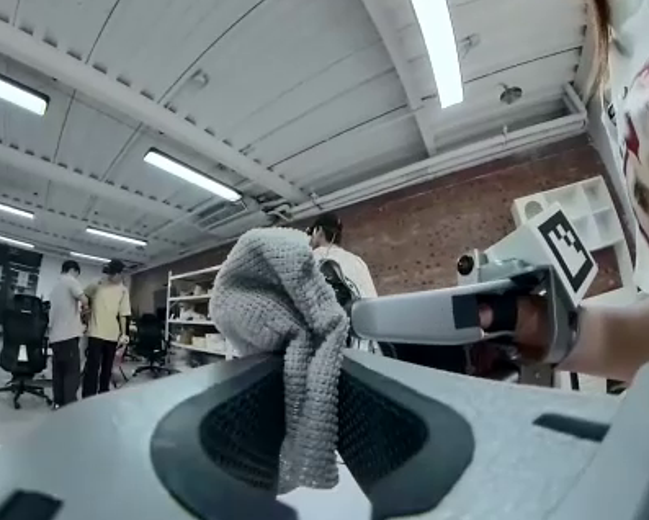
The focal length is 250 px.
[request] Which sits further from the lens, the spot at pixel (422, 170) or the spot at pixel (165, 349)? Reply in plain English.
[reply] The spot at pixel (165, 349) is the more distant one.
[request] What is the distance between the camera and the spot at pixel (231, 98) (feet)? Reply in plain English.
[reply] Close to 6 feet.
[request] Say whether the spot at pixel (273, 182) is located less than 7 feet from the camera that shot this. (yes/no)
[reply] No.
